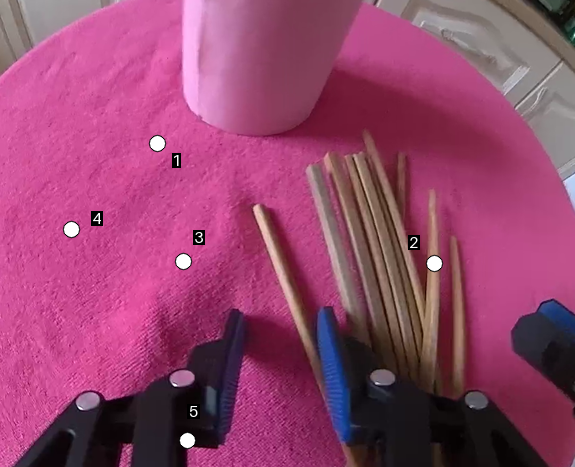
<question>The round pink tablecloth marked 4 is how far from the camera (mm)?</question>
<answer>Around 118 mm</answer>
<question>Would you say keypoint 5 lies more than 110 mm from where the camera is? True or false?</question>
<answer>False</answer>
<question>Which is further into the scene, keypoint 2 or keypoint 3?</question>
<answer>Keypoint 2</answer>
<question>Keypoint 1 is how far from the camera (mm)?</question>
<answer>Around 145 mm</answer>
